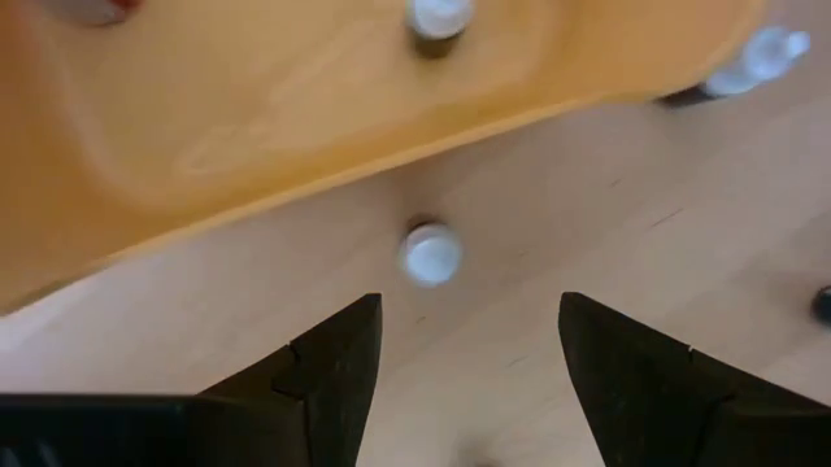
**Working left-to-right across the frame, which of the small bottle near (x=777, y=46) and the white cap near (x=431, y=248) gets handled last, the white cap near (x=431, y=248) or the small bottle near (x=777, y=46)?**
the small bottle

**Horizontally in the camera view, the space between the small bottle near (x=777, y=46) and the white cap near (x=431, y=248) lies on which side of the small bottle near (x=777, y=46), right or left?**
left

